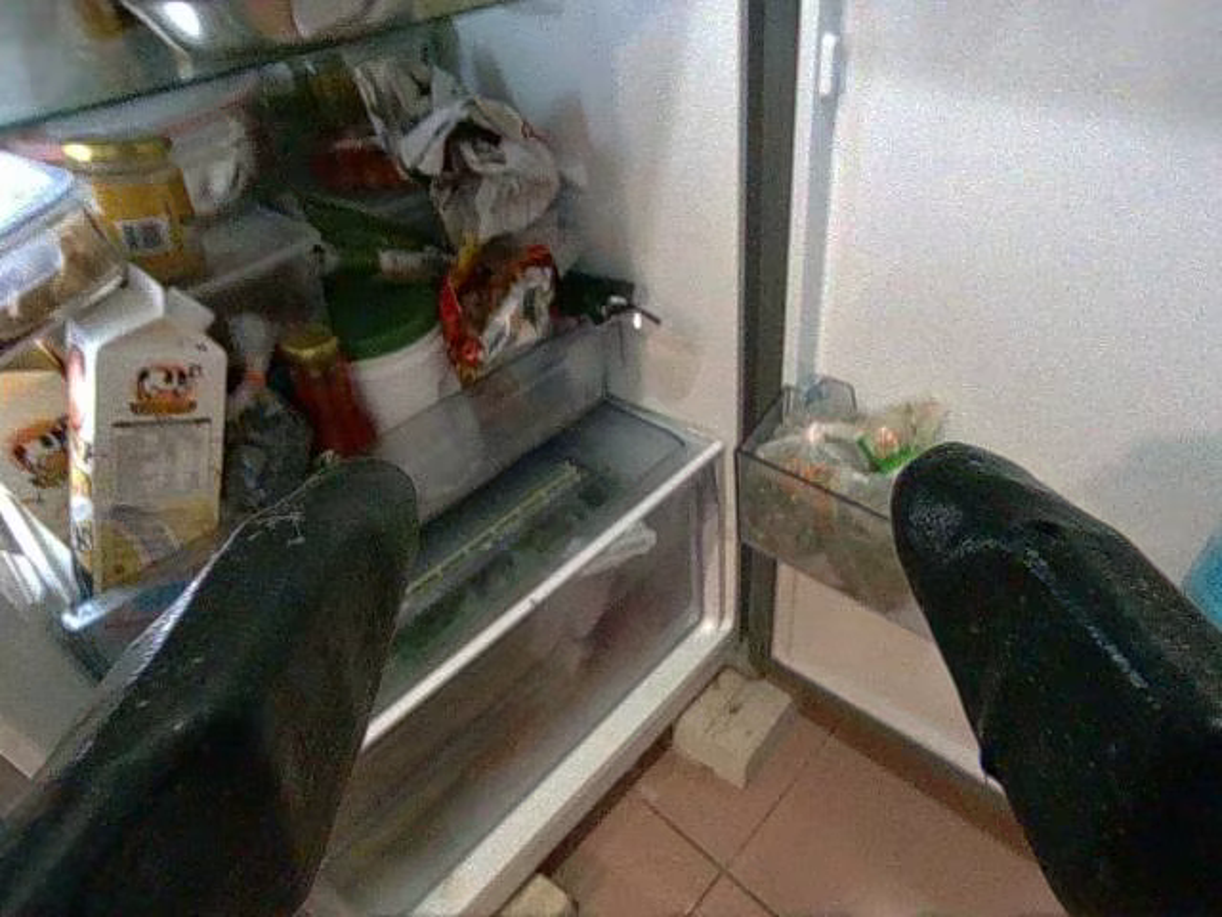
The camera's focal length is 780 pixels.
Scanning the photo bottom row first and moving up, which gets encountered earlier, the small block at x=537, y=889 or the green lid?
Answer:
the small block
Is the claim 'the fridge at x=957, y=201 is not on the right side of the photo' correct?
Answer:
no
Suppose the photo is turned upside down. Does the small block at x=537, y=889 end up nearer the top than the green lid?
Answer:
yes
For someone looking through this camera's viewfinder, is the fridge at x=957, y=201 on their right or left?
Answer:
right
